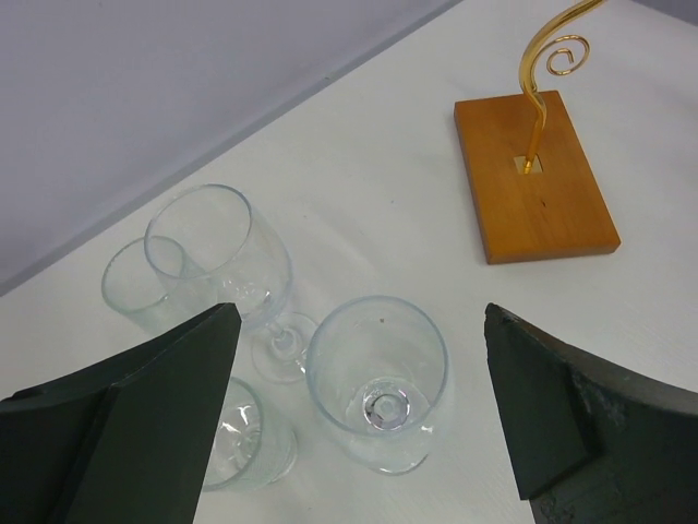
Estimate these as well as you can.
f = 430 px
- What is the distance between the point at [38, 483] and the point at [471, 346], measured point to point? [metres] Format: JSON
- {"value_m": 0.352}
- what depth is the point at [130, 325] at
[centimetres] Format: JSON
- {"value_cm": 42.8}
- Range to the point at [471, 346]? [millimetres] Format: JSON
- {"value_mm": 377}
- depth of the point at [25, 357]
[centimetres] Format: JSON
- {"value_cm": 42.4}
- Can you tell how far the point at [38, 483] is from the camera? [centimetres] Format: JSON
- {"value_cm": 6.2}
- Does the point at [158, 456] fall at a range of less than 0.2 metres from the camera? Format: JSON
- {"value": true}
